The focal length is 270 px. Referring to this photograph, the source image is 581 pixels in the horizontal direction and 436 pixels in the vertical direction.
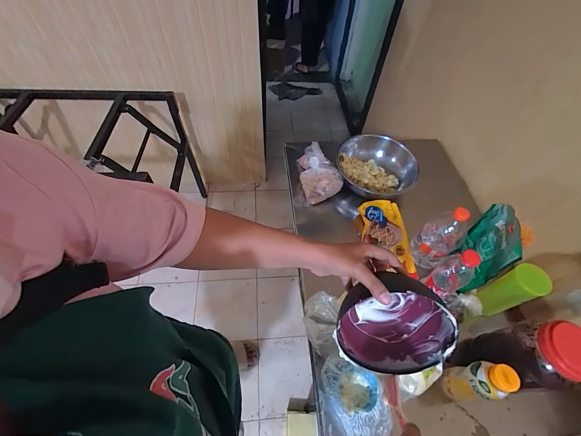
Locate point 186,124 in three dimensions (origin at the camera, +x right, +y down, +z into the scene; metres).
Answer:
(-0.553, -0.501, 1.456)

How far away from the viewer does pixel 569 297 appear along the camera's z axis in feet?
2.016

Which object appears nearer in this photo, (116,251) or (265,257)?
(116,251)

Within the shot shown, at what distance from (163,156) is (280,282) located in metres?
0.991

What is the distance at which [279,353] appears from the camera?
49.49 inches

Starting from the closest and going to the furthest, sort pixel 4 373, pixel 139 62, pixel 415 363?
pixel 4 373, pixel 415 363, pixel 139 62

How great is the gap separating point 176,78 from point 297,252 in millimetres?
1216

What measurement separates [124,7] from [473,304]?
4.961 feet

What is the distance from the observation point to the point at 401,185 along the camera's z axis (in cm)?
88.0

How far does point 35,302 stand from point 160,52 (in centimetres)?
129.3

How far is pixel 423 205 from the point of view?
1.018 metres

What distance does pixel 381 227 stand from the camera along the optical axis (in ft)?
2.607

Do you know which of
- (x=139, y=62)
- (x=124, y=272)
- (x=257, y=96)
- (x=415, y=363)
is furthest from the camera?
(x=257, y=96)

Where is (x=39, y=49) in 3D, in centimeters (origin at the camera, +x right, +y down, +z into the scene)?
(-100.5, -67.4, 109.1)

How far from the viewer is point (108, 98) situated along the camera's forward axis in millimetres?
1203

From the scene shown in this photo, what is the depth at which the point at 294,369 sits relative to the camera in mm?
1219

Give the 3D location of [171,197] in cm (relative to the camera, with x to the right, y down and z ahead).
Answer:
(-16.2, -2.8, 37.0)

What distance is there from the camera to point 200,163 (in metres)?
1.667

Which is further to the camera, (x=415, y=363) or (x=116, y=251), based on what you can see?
(x=415, y=363)

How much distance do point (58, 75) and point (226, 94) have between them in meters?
0.695

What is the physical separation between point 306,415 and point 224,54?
62.22 inches

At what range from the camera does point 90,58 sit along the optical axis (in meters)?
1.139

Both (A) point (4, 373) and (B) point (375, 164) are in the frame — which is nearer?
(A) point (4, 373)
